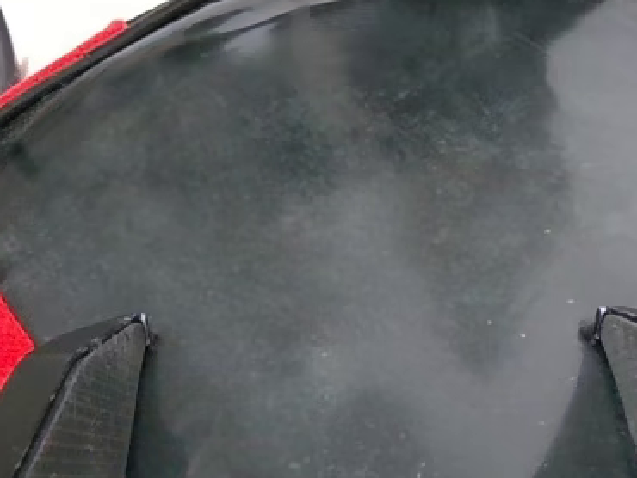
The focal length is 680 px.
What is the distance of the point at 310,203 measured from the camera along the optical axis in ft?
0.389

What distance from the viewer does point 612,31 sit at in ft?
0.461

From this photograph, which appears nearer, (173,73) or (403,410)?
(403,410)

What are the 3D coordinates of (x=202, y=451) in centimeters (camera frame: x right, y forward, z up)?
(-1.6, 9.5, -3.0)

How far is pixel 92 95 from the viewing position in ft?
0.419

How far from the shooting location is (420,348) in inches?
4.13

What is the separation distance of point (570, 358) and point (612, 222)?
2.8 centimetres

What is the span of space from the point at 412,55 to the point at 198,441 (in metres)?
0.085

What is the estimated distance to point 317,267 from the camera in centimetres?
11.2

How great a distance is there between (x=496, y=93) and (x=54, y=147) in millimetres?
83

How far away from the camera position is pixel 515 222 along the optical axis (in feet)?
0.387

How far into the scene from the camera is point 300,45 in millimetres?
137

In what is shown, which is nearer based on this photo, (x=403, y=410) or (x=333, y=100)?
(x=403, y=410)

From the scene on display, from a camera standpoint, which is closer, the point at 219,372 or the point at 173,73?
the point at 219,372

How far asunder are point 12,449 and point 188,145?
7.0cm

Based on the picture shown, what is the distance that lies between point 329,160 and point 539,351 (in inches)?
1.92

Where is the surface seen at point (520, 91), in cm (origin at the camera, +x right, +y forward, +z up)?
(3.9, 13.3, 2.8)

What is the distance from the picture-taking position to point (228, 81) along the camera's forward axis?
132 millimetres

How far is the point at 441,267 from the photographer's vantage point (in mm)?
113

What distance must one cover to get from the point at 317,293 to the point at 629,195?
0.059 m

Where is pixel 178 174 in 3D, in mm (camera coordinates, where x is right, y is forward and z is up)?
(-25, 120, 11)
